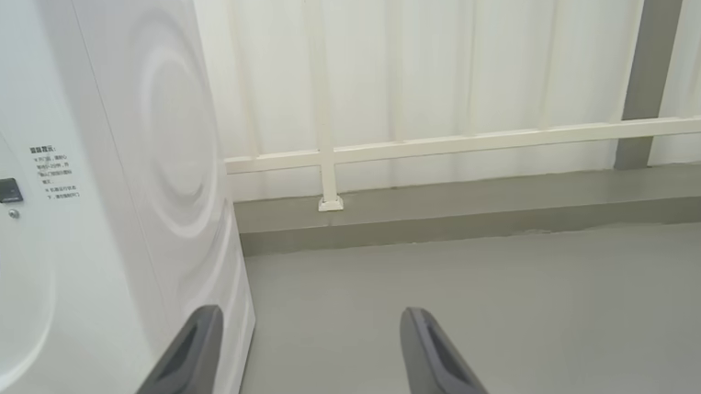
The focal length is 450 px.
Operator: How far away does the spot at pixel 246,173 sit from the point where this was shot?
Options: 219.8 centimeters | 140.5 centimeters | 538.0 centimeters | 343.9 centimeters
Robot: 140.5 centimeters
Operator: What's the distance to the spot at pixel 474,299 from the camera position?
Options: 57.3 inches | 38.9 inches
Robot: 38.9 inches
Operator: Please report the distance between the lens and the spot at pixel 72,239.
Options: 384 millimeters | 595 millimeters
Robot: 384 millimeters
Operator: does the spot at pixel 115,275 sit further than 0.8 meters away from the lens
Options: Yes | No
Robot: No
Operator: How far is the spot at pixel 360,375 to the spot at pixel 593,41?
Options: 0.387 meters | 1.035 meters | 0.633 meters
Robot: 1.035 meters
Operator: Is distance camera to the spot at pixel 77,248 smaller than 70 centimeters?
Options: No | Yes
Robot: Yes
